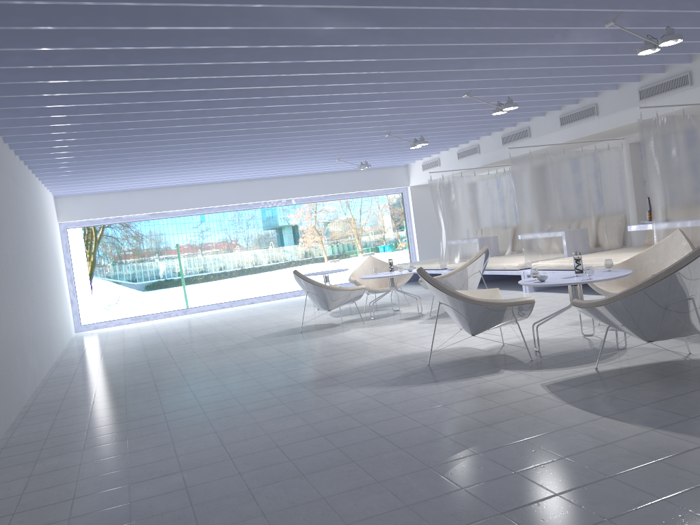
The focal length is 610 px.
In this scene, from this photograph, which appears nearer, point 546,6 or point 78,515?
point 78,515

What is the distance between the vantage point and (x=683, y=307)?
3431 mm

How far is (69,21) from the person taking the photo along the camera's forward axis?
137 inches

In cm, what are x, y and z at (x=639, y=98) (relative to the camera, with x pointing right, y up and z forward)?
(348, 197, 729)

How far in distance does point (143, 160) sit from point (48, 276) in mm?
2008

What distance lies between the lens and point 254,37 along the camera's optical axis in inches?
165

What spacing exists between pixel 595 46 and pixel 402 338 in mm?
3319

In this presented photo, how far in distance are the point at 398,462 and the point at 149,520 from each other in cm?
110

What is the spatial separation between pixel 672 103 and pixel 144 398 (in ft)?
21.0

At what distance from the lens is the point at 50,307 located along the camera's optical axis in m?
7.90

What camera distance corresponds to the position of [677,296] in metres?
3.39

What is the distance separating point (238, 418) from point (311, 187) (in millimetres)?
8920

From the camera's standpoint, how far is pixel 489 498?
2.30 m

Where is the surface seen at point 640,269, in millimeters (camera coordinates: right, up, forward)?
(2579, -64, 5374)

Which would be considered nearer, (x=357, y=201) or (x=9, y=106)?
(x=9, y=106)

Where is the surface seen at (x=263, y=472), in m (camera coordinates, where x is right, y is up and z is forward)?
(-0.41, -1.00, 2.87)

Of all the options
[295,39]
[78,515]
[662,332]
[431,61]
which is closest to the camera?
[78,515]

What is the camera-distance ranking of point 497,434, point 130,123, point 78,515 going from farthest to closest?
point 130,123 > point 497,434 > point 78,515

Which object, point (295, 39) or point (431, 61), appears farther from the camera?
point (431, 61)

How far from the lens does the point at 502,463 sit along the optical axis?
2.61m

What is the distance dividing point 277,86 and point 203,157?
3856 millimetres

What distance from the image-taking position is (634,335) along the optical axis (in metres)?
3.60

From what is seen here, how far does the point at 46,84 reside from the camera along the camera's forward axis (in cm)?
468
